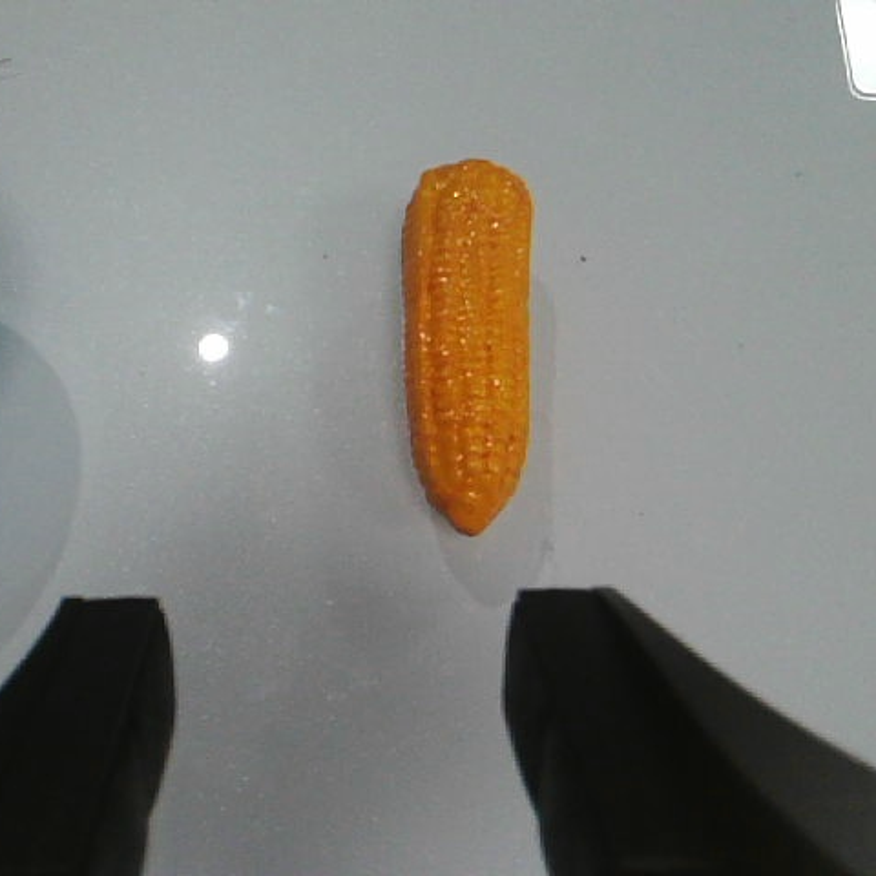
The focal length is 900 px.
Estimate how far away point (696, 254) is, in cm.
34.1
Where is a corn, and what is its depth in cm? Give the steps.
Pixel: (471, 338)
Opposite edges: (404, 346), (530, 348)
Apparent span = √((530 - 404)² + (348 - 346)²) = 126 px
Real span ≈ 4.1 cm
Depth = focal length · real span / apparent span = 900 · 4.1 / 126 = 29.3 cm
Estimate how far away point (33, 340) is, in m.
0.346
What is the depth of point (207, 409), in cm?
32.7
